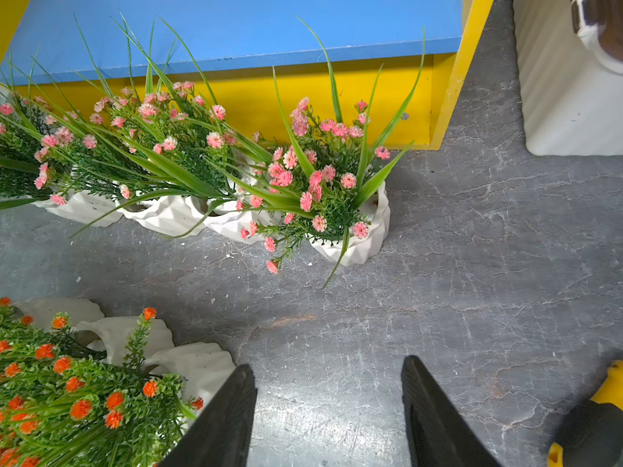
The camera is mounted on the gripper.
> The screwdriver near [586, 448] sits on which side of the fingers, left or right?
Right
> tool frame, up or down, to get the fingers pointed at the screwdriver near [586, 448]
Down
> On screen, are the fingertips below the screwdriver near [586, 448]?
No
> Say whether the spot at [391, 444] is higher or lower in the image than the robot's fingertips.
Lower
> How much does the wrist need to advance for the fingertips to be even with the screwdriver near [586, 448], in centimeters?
5.7 cm
